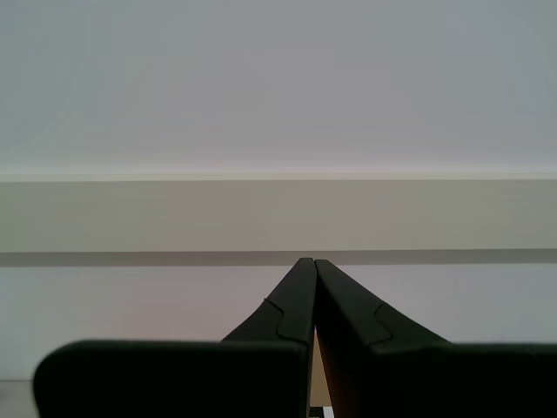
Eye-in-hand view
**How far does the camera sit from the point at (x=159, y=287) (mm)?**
523mm

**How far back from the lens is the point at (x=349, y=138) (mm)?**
402mm

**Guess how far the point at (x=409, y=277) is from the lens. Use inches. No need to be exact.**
20in

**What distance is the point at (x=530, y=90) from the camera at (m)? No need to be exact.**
0.38m

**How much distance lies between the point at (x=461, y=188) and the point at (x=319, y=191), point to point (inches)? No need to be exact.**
7in

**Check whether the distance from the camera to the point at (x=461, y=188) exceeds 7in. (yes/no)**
Yes

